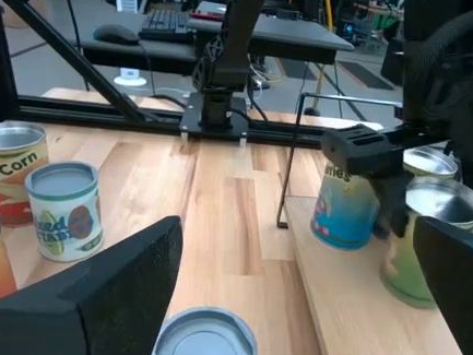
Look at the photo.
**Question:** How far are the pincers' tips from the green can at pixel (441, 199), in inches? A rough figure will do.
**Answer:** 9 in

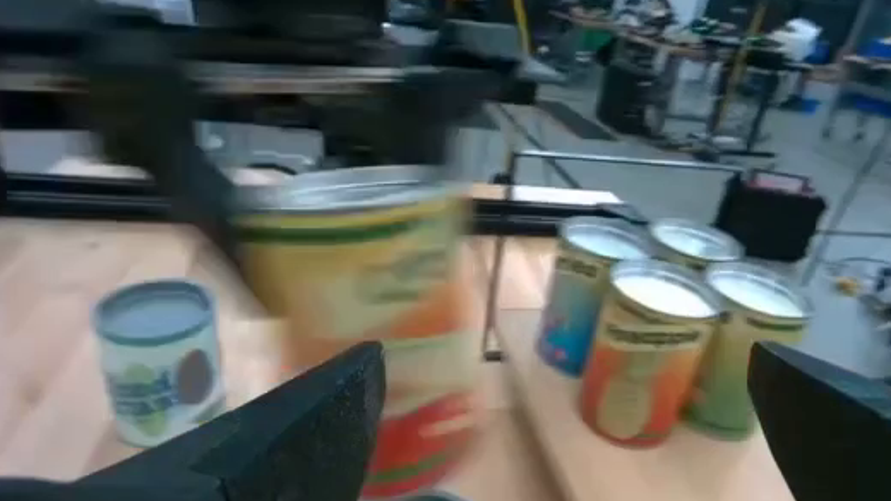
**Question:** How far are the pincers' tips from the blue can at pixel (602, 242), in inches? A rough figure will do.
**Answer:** 11 in

